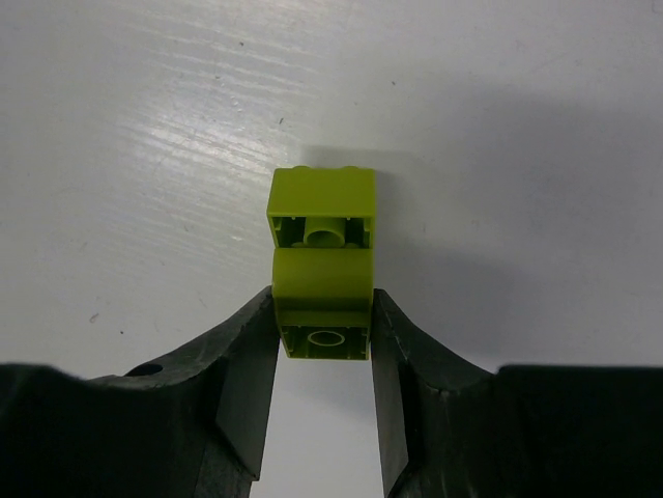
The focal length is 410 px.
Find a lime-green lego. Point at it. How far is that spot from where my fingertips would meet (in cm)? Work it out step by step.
Where the fingertips would meet: at (324, 297), depth ≈ 14.9 cm
Lime-green lego: at (322, 265), depth ≈ 12.6 cm
Ahead = object depth - fingertip depth = 12.6 - 14.9 = -2.3 cm
Right of the fingertips ≈ 0.0 cm
Down from the fingertips ≈ -1.3 cm
Straight-line distance = √(ahead² + right² + down²) = √((-2.3)² + 0.0² + (-1.3)²) = 2.6 cm
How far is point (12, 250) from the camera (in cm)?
17.2
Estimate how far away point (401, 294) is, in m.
0.163
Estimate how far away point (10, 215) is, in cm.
16.6
